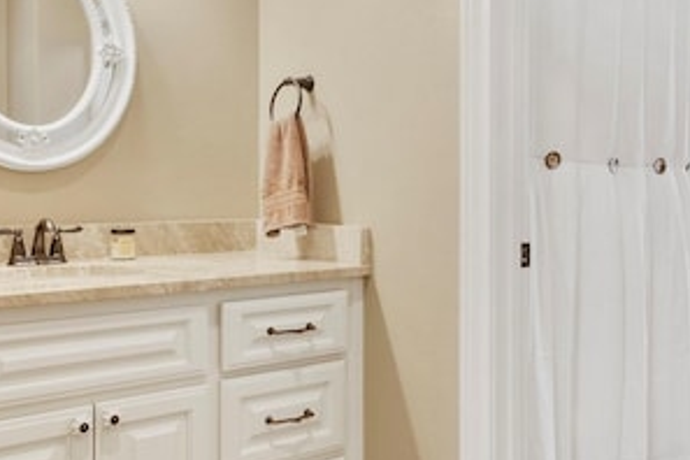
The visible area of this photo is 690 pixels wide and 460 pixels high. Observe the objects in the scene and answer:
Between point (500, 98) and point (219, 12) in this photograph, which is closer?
point (500, 98)

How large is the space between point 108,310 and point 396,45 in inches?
39.1

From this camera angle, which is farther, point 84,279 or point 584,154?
point 584,154

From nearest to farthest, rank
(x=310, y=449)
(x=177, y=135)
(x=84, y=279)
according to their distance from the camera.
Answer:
(x=84, y=279), (x=310, y=449), (x=177, y=135)

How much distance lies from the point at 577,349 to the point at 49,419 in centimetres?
146

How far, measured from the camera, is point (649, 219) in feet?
8.06

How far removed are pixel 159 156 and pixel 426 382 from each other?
1110 millimetres

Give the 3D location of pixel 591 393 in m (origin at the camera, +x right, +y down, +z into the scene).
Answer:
(0.72, 0.48, 2.28)

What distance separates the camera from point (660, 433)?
2434 mm

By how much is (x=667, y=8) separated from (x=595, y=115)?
0.56 meters

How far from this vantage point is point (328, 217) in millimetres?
2240

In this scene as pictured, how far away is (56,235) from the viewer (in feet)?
6.88

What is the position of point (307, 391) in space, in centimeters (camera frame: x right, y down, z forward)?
(-10, 43, 202)

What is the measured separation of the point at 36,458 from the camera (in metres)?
1.57

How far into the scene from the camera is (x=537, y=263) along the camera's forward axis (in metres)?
2.13

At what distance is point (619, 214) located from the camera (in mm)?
2337

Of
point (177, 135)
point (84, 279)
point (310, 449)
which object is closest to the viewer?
point (84, 279)

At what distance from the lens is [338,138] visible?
2187 millimetres

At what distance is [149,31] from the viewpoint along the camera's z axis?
233 centimetres

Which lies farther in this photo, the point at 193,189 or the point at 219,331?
the point at 193,189

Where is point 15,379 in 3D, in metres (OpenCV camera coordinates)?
(-0.69, 0.31, 1.53)

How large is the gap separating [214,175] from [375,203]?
69 centimetres

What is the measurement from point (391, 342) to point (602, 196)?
0.81 metres
